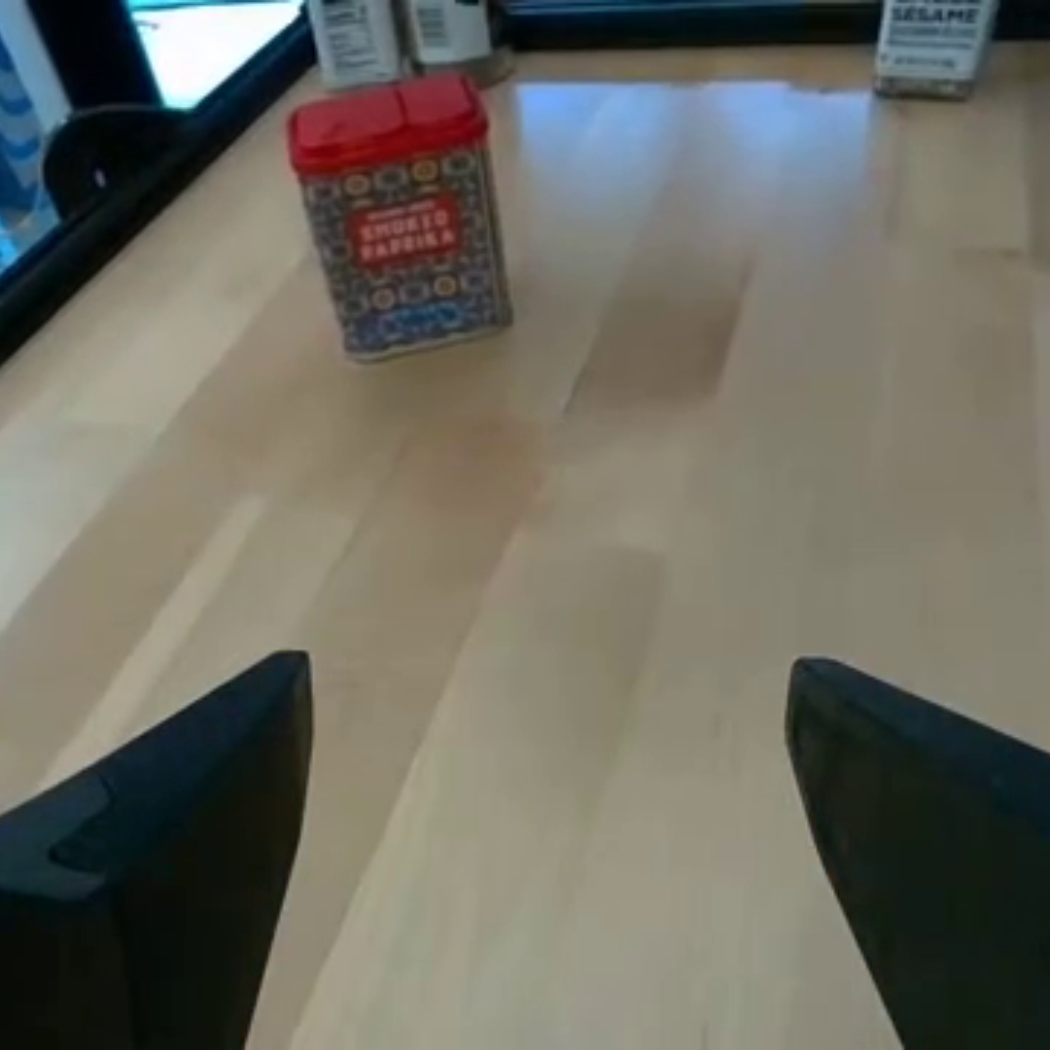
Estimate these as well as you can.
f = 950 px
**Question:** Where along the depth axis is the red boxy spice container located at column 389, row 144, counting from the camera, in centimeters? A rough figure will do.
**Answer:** 30 centimeters

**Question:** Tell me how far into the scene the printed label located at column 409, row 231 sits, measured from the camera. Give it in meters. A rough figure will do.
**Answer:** 0.32 meters

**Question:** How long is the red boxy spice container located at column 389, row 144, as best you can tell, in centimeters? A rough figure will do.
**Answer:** 9 centimeters

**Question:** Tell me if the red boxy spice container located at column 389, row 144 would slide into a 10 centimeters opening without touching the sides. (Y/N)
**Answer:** Y

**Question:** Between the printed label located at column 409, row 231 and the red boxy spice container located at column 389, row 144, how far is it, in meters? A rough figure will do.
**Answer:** 0.03 meters

